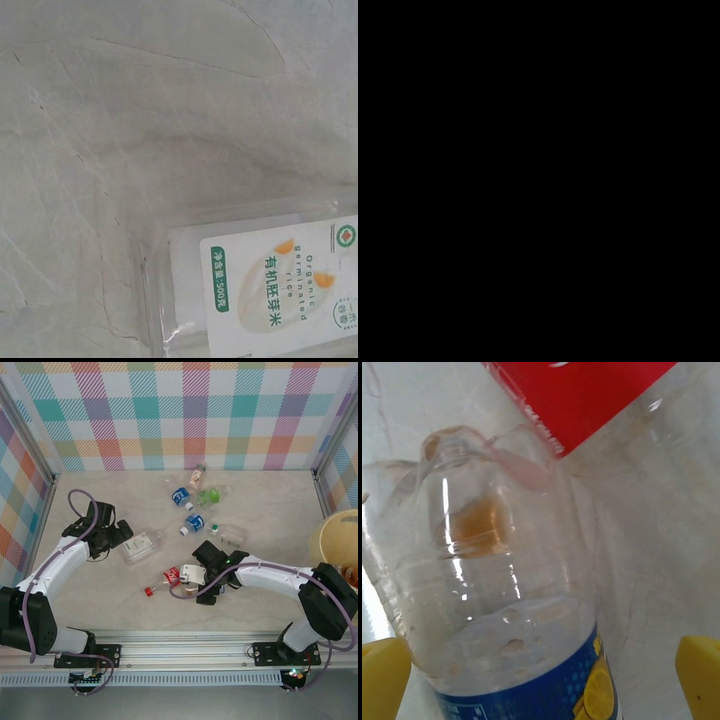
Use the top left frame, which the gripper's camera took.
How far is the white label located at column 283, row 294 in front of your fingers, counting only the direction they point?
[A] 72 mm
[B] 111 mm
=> [A] 72 mm
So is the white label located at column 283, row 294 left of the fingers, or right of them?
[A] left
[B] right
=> [B] right
